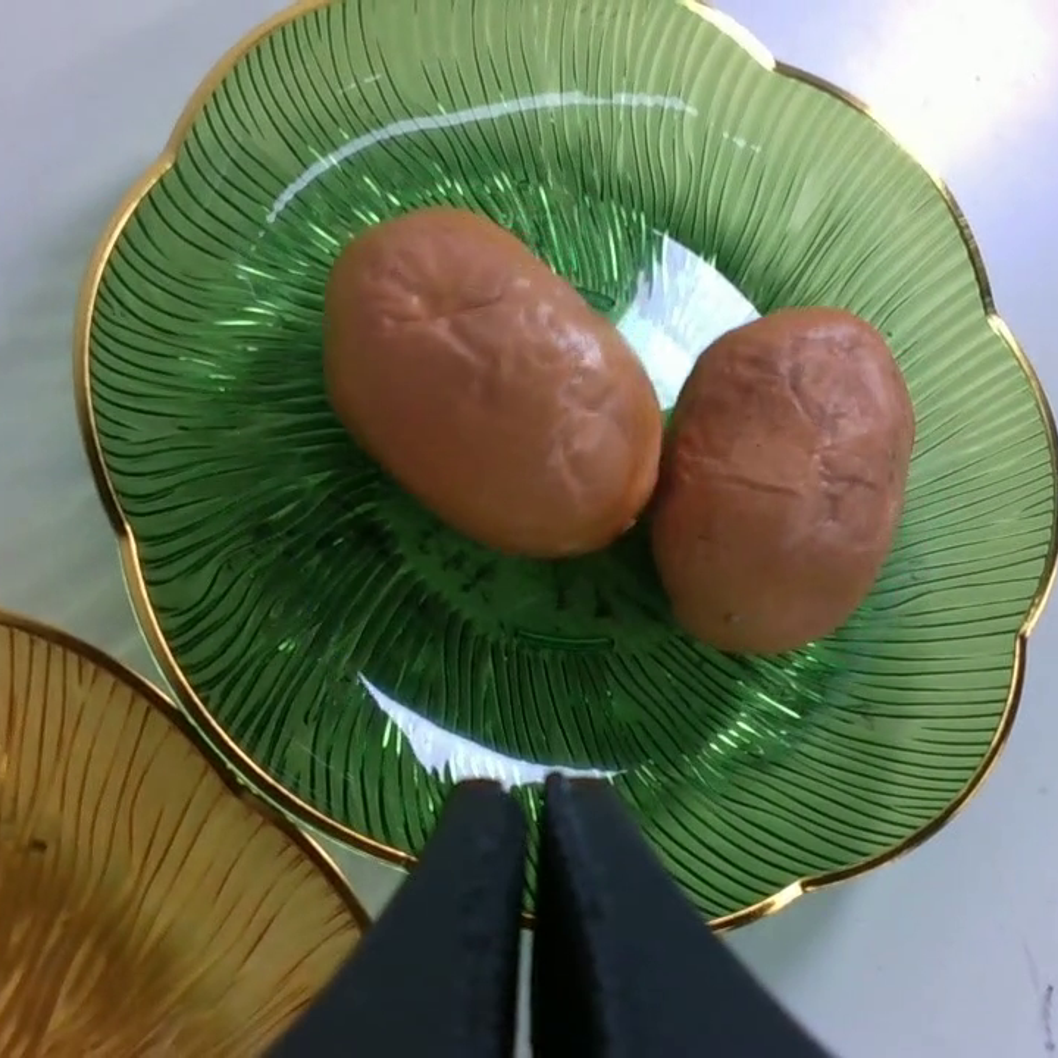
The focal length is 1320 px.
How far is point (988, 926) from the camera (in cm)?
37.2
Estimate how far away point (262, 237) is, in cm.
32.8
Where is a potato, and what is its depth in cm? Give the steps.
Pixel: (488, 384)
Edges: (341, 254), (634, 520)
Size in pixels = sqrt((634 - 341)^2 + (520 - 254)^2) = 396 px
Actual size ≈ 8.3 cm
Distance from the camera = focal length * actual size / size in pixels = 1320 * 8.3 / 396 = 27.7 cm
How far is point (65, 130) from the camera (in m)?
0.345
